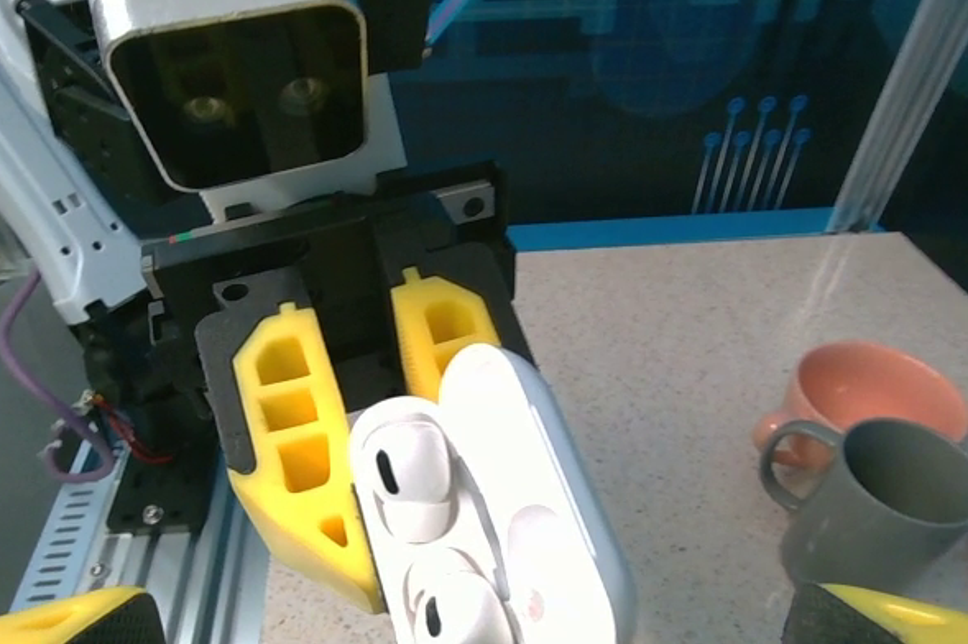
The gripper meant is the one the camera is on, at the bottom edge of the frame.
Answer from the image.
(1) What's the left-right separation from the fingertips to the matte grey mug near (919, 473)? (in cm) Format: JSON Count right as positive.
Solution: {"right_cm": 28.1}
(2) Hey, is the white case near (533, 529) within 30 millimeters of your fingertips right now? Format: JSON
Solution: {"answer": true}
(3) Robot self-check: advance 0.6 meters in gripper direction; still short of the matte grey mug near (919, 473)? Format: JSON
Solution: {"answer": false}
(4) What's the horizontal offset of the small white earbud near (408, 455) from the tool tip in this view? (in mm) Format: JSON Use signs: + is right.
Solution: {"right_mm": -11}
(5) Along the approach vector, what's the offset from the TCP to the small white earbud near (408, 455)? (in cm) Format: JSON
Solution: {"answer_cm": 2.6}
